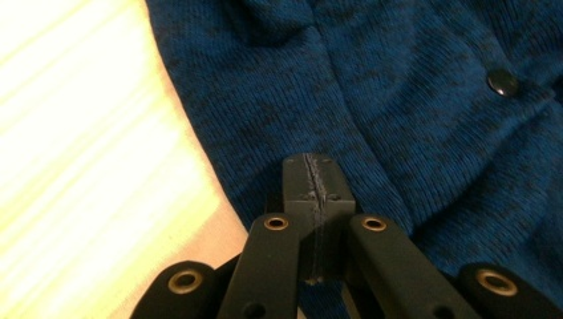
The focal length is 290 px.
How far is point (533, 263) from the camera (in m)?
0.10
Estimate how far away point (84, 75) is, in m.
0.12
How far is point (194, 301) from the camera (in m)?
0.05
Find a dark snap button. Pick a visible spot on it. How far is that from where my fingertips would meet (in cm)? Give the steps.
Where the fingertips would meet: at (306, 178), depth ≈ 11.4 cm
Dark snap button: at (501, 83), depth ≈ 12.1 cm
Ahead = object depth − fingertip depth = 12.1 − 11.4 = 0.7 cm
Right of the fingertips ≈ 8.4 cm
Down from the fingertips ≈ -4.0 cm
Distance = √(ahead² + right² + down²) = √(0.7² + 8.4² + (-4.0)²) = 9.3 cm
